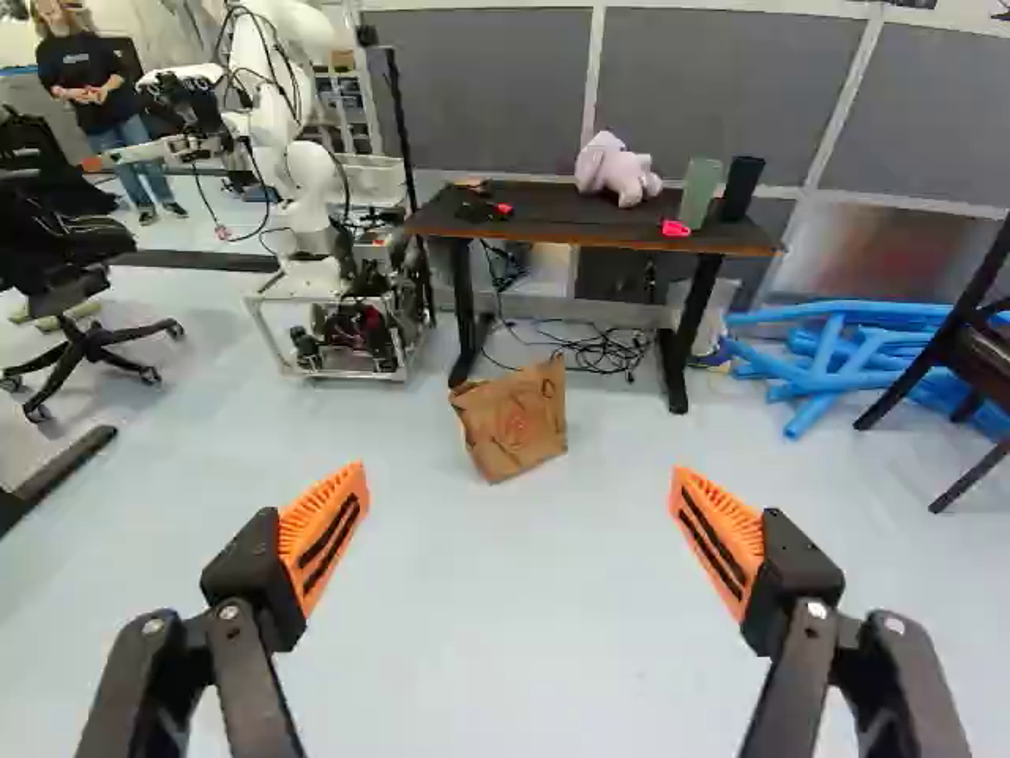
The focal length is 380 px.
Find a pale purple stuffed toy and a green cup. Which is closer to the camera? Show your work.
Pale purple stuffed toy: at (617, 169), depth: about 126.1 cm
Green cup: at (699, 193), depth: about 103.8 cm
Comparison: 103.8 < 126.1
Closer to the camera: green cup
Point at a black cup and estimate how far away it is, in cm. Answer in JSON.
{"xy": [739, 187], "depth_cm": 110.0}
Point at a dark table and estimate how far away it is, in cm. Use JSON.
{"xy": [537, 220], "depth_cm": 117.1}
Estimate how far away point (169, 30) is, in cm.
466.0
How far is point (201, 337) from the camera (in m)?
1.825
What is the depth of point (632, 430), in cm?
138.9
